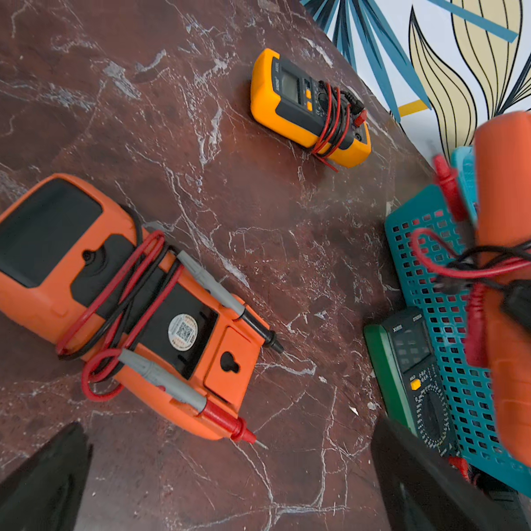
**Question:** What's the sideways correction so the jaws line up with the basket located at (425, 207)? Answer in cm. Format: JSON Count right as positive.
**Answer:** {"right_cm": 21.3}

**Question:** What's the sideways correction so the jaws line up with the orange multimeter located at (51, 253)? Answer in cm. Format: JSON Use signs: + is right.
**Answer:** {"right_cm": -8.9}

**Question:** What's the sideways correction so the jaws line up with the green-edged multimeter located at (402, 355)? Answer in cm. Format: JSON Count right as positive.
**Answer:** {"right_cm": 17.7}

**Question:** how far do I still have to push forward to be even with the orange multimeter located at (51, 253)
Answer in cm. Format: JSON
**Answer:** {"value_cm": 7.1}

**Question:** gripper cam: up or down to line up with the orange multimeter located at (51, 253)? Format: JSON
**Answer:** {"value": "up"}

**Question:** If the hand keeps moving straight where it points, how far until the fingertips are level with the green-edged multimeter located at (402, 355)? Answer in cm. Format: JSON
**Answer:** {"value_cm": 17.4}

